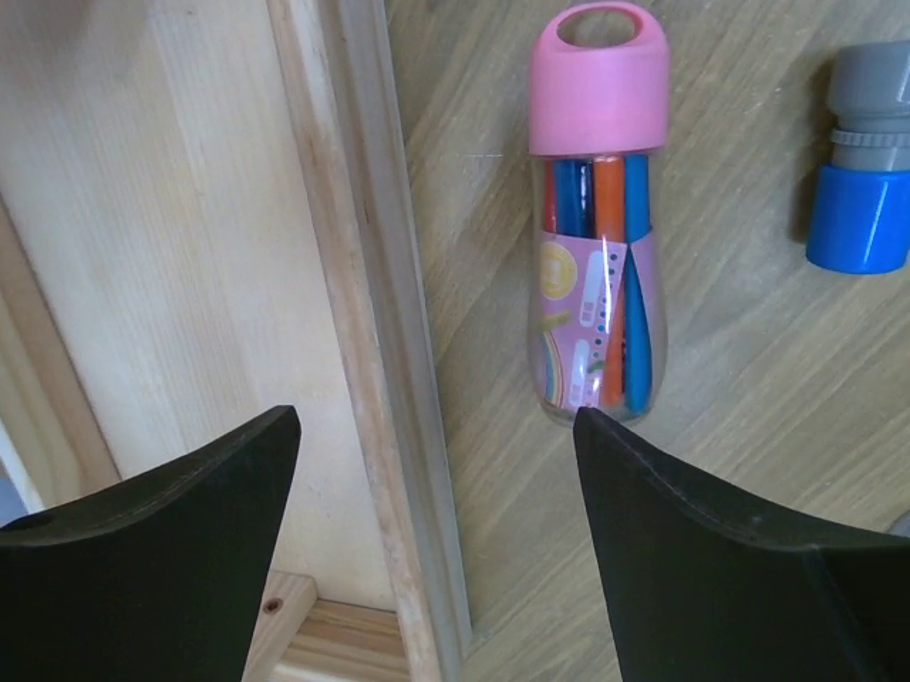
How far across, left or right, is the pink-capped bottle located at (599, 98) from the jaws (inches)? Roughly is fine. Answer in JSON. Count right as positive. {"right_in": 2}
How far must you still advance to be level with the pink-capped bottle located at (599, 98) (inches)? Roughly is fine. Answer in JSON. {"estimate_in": 3}
